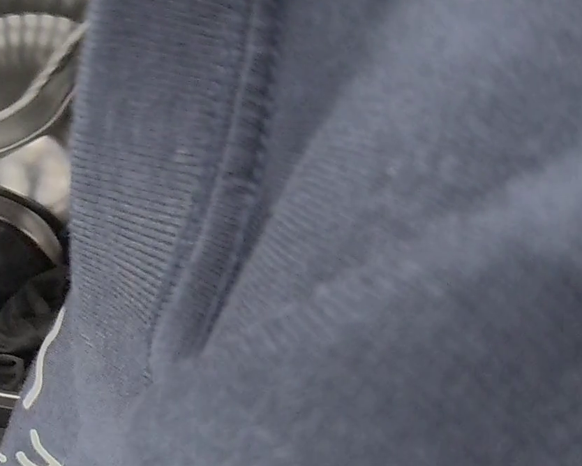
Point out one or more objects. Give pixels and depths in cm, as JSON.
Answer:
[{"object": "dark garment", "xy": [8, 331], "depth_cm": 22.7}]

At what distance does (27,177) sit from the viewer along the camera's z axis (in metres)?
0.32

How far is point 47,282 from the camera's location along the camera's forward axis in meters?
0.28

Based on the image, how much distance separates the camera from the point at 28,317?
0.801 ft

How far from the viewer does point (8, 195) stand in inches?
11.99

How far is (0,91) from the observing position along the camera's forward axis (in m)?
0.29

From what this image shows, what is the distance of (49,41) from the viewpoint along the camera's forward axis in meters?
0.32

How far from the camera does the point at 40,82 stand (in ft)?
1.02

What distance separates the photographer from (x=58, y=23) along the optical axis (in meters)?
0.33
